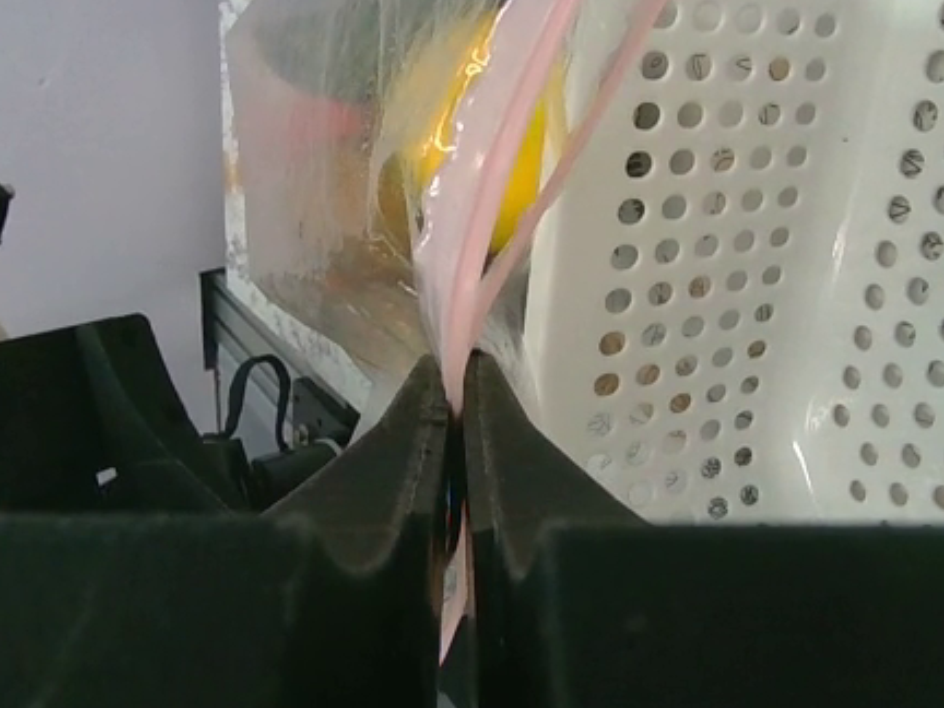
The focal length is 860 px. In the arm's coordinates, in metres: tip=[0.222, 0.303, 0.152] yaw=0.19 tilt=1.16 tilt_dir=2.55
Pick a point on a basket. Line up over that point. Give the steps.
Basket: at (851, 245)
Spot straight below the gripper: (903, 296)
Error right in the image ≈ -0.015 m
Error up in the image ≈ 0.011 m
Image right, in the arm's axes = (cos(yaw), sin(yaw)) = (cos(0.19), sin(0.19)) = (0.982, 0.189)
Image up, in the arm's axes = (-sin(yaw), cos(yaw)) = (-0.189, 0.982)
Move = error right × image right + error up × image up = -0.015 × (0.982, 0.189) + 0.011 × (-0.189, 0.982) = (-0.017, 0.008) m
Goal = tip + move = (0.222, 0.303) + (-0.017, 0.008) = (0.205, 0.311) m
Length of the move = √((-0.017)² + 0.008²) = 0.019 m
Lined up already (within 0.02 m)? 0.019 < 0.02, so yes
